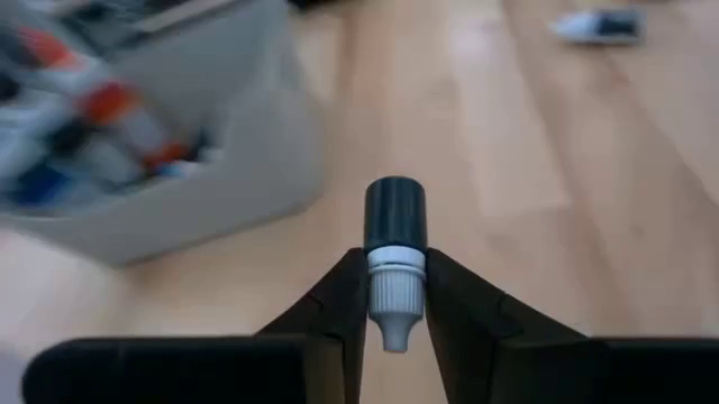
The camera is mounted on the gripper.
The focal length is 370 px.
The spot at x=46, y=54 appears at a camera distance of 231 mm.
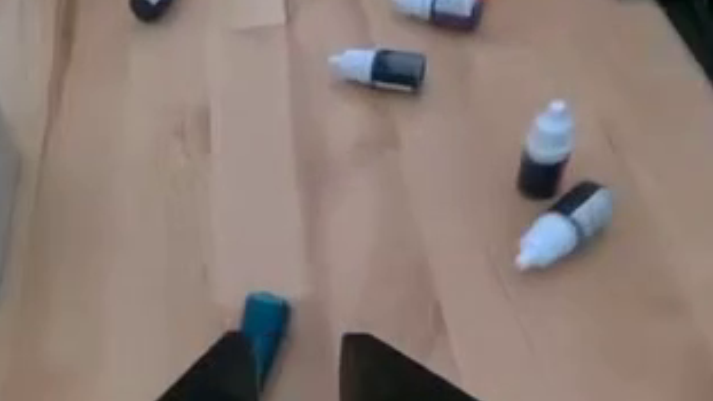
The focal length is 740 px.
The spot at x=386, y=200 appears at a camera distance of 349 mm.
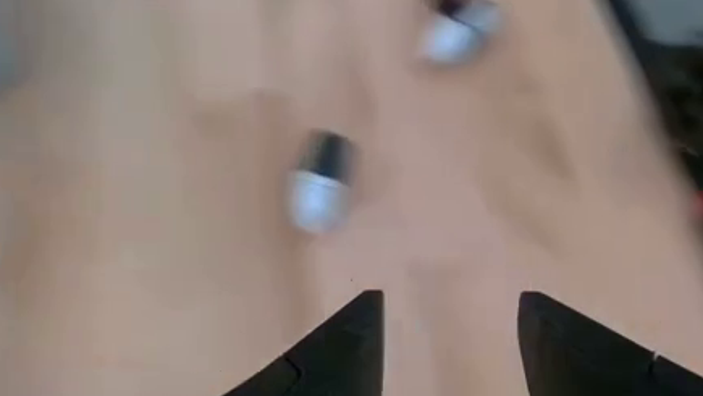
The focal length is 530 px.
The spot at x=408, y=361 appears at a camera distance of 224 mm.
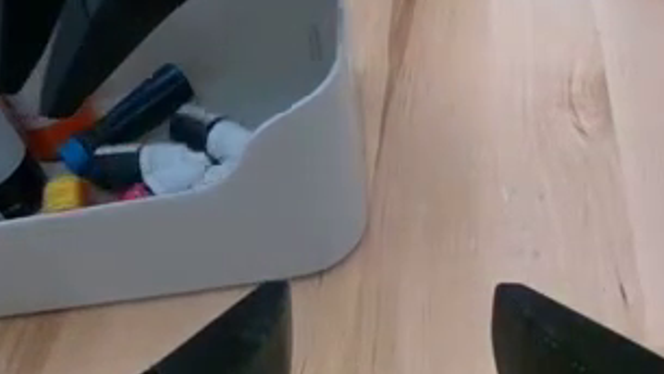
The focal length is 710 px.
The spot at x=379, y=209 appears at a camera distance of 270 mm.
